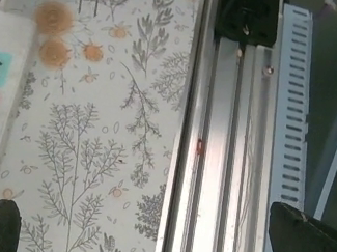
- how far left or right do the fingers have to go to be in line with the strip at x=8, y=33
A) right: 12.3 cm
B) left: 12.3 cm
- B
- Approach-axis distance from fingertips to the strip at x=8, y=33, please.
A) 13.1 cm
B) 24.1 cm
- B
